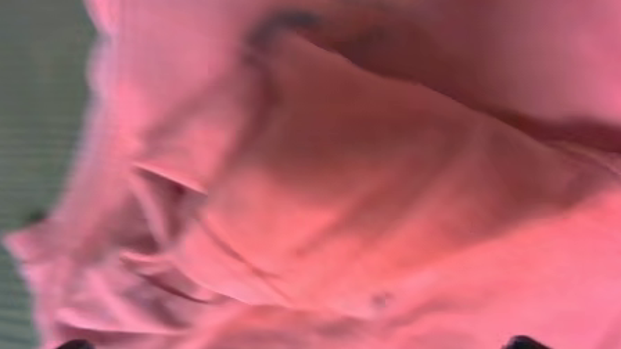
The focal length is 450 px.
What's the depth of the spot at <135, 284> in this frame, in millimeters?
approximately 178 mm

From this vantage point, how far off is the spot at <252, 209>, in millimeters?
approximately 159 mm

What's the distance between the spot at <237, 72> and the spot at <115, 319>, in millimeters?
approximately 115 mm

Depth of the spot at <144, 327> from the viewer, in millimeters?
approximately 177 mm

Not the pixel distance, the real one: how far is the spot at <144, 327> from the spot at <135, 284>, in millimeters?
approximately 18 mm

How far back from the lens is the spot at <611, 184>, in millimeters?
approximately 155 mm

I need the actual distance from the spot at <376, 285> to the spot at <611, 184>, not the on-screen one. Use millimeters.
approximately 88 mm

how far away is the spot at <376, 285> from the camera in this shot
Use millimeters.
approximately 161 mm

